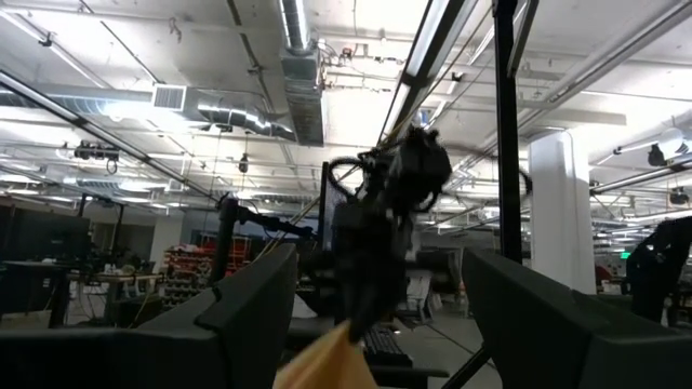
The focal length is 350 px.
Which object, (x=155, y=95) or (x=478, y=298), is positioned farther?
(x=155, y=95)

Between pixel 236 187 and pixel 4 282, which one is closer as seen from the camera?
pixel 4 282

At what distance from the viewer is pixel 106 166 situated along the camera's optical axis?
16.902ft

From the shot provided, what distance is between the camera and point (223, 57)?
3178mm

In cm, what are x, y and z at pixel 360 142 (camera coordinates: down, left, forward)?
(-70.1, -14.6, 441.3)

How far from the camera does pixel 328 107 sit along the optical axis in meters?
3.744

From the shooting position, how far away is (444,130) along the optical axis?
157.59 inches

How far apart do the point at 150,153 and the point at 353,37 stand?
149.54 inches

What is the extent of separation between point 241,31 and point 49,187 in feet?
14.198

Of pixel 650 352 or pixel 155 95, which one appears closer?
pixel 650 352

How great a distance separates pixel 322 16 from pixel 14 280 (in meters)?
4.110

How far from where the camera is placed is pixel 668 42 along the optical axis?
266.6 cm

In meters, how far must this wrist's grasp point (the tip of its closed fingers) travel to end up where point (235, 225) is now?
1.089

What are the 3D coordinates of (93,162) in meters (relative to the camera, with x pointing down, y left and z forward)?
(-0.520, 3.772, 5.117)

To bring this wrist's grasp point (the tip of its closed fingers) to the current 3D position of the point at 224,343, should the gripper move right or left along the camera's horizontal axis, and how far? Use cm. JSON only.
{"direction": "left", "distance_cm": 3.1}

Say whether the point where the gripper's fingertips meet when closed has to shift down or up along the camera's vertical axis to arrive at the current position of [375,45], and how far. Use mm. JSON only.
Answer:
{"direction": "up", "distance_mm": 1277}

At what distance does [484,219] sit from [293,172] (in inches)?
118.52

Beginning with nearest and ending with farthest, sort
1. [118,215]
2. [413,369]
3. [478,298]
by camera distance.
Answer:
1. [478,298]
2. [413,369]
3. [118,215]

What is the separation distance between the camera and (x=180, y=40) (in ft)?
9.878

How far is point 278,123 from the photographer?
3.786 meters

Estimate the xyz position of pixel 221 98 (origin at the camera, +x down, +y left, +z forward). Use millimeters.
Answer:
(-1016, 1312, 3580)

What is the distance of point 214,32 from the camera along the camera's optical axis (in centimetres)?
289.5

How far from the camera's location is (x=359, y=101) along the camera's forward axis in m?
3.571

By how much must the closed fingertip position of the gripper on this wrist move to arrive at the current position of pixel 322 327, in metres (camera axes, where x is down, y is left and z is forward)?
(0.377, 0.090, 0.955)

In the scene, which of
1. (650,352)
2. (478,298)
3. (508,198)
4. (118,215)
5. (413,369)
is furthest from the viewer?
(118,215)

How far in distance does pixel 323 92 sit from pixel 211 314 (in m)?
3.440

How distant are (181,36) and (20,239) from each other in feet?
10.345
